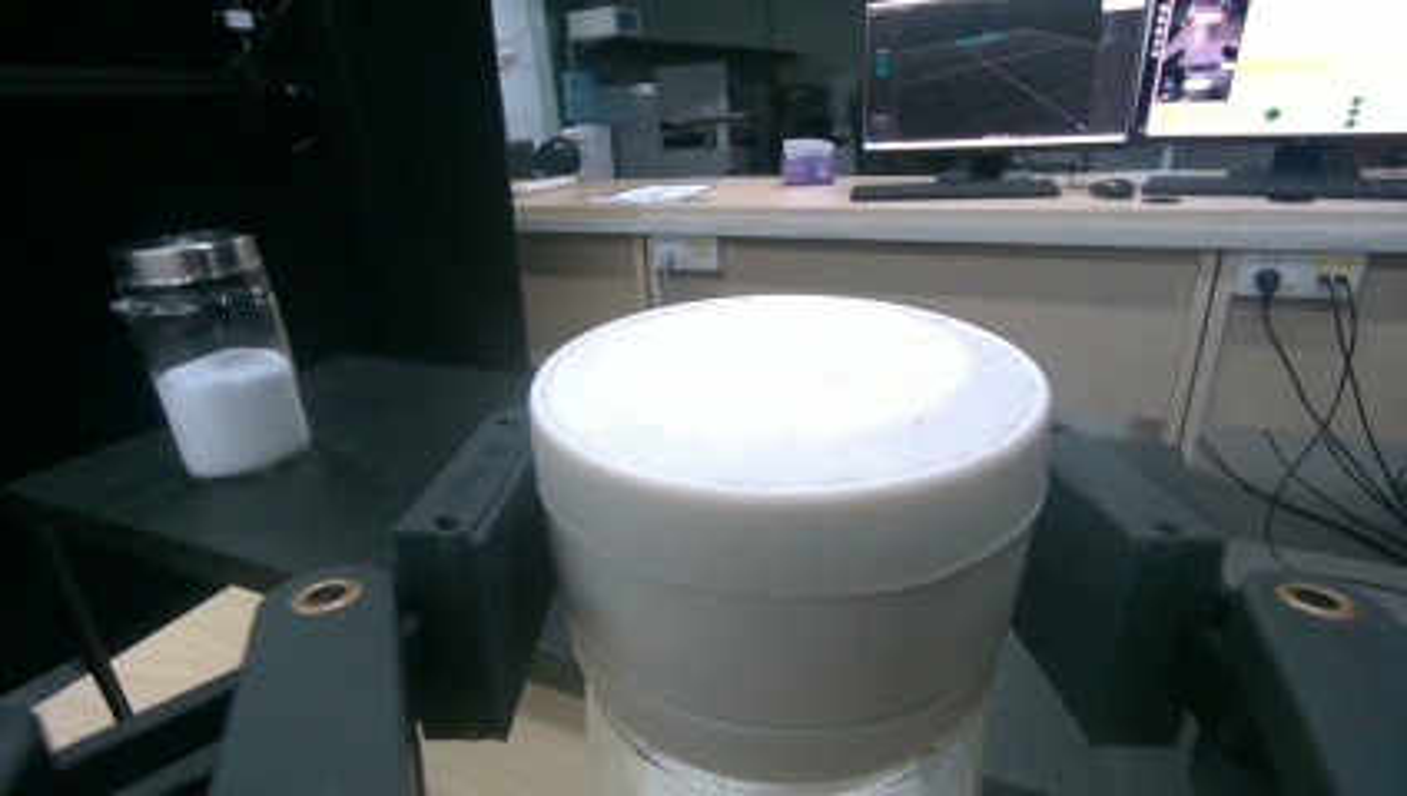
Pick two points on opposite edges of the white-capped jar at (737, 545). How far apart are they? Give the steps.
Physical span ≈ 4.8 cm
Edge pixels: (555, 545), (1027, 545)
Span in the image = 1027 - 555 = 472 px
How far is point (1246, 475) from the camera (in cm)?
147.2
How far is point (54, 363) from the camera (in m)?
0.99
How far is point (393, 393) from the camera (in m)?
0.40
